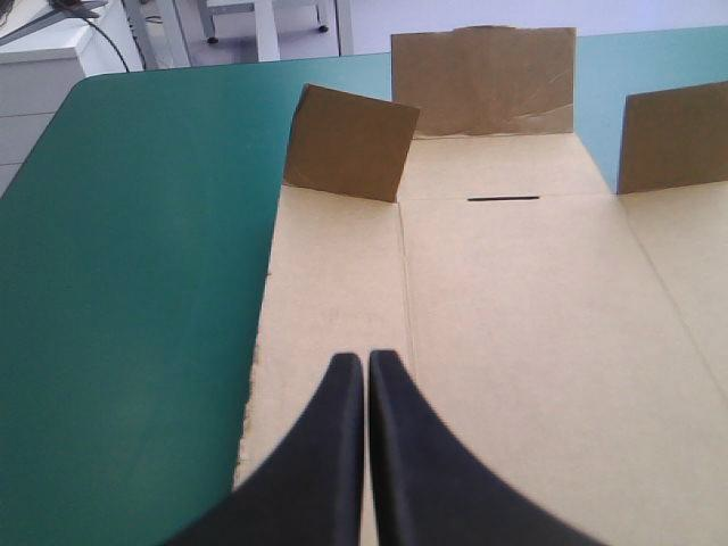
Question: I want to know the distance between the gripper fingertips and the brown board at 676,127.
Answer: 17.1 inches.

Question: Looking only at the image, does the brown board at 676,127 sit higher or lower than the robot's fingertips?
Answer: Higher.

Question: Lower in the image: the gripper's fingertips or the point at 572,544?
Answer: The point at 572,544.

